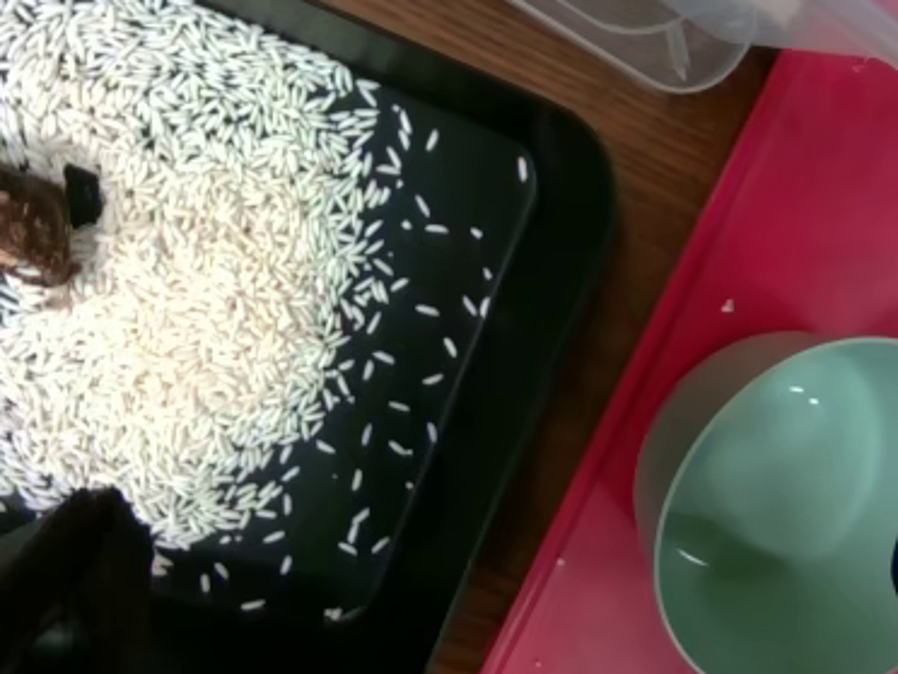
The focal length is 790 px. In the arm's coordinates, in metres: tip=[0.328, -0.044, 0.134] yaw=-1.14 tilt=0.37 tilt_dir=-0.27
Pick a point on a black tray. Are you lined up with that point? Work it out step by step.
Black tray: pixel (368, 648)
Spot straight below the gripper: (400, 285)
Gap right in the picture ≈ -0.012 m
Gap up in the picture ≈ -0.114 m
Picture right, in the arm's axes = (cos(yaw), sin(yaw)) = (cos(-1.14), sin(-1.14)) = (0.418, -0.909)
Picture up, in the arm's axes = (-sin(yaw), cos(yaw)) = (0.909, 0.418)
Move = gap right × picture right + gap up × picture up = -0.012 × (0.418, -0.909) + (-0.114) × (0.909, 0.418) = (-0.109, -0.037) m
New position = tip + move = (0.328, -0.044) + (-0.109, -0.037) = (0.219, -0.081) m
Distance to move = √((-0.109)² + (-0.037)²) = 0.115 m
Lined up (within 0.02 m)? 0.115 ≥ 0.02, so no
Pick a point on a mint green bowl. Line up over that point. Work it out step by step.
Mint green bowl: pixel (807, 428)
Spot straight below the gripper: (400, 285)
Gap right in the picture ≈ 0.142 m
Gap up in the picture ≈ -0.058 m
Picture right, in the arm's axes = (cos(yaw), sin(yaw)) = (cos(-1.14), sin(-1.14)) = (0.418, -0.909)
Picture up, in the arm's axes = (-sin(yaw), cos(yaw)) = (0.909, 0.418)
Move = gap right × picture right + gap up × picture up = 0.142 × (0.418, -0.909) + (-0.058) × (0.909, 0.418) = (0.007, -0.153) m
New position = tip + move = (0.328, -0.044) + (0.007, -0.153) = (0.335, -0.197) m
Distance to move = √(0.007² + (-0.153)²) = 0.153 m
Already lined up (within 0.02 m)? 0.153 ≥ 0.02, so no
